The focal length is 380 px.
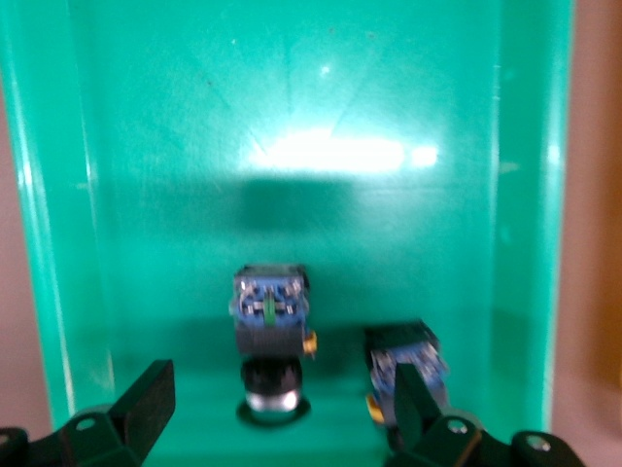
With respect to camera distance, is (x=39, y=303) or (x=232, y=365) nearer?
(x=39, y=303)

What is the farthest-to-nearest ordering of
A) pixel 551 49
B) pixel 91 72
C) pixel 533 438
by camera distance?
pixel 91 72 > pixel 551 49 > pixel 533 438

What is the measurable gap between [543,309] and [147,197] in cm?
20.7

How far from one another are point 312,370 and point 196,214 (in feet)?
0.348

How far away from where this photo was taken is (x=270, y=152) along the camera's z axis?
7.58 inches

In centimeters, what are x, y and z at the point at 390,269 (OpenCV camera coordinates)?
(4.1, 1.9, 20.2)

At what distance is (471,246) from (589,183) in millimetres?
69

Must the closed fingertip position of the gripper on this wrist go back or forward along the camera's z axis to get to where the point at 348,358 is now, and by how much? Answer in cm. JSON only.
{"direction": "forward", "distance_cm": 4.5}

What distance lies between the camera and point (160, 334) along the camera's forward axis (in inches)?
8.14

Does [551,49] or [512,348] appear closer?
[551,49]

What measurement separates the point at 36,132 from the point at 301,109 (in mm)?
120

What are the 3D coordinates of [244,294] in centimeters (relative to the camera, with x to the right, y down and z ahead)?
(-3.2, 2.7, 17.5)

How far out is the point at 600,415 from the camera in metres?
0.215

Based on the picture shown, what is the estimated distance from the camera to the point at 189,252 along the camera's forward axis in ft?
0.656

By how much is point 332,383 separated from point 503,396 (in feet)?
0.308

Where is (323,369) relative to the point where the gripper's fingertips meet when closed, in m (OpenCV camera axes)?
(0.016, 0.015, 0.046)

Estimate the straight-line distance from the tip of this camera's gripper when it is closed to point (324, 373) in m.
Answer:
0.052

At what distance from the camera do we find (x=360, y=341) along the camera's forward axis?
8.17 inches

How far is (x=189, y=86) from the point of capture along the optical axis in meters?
0.187

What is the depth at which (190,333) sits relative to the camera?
8.14 inches

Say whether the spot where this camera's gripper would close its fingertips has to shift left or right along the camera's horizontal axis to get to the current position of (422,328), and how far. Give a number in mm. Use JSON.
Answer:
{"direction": "right", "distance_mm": 67}

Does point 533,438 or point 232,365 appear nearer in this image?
point 533,438

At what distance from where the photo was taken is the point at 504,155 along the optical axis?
191 millimetres

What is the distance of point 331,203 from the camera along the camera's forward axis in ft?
0.645

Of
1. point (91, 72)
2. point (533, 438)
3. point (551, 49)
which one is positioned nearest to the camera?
point (533, 438)

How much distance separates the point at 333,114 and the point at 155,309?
141 millimetres

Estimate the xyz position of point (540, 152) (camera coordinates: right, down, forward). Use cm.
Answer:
(10.6, -3.9, 17.4)
